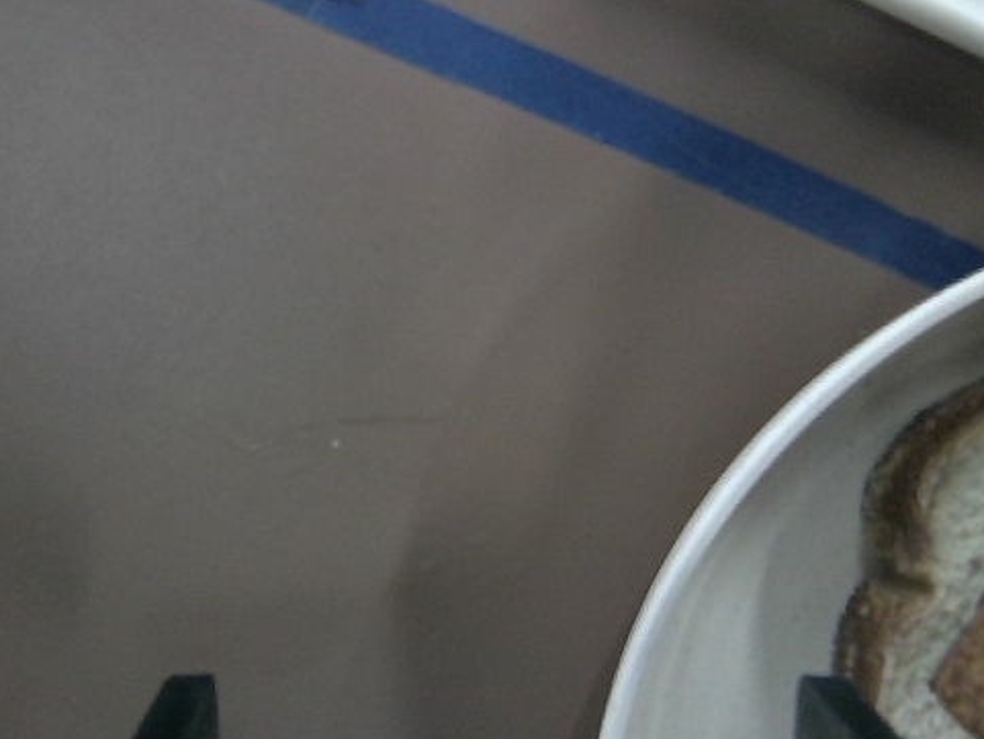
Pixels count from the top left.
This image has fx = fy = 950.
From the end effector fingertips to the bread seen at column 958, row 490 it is 0.083 meters.
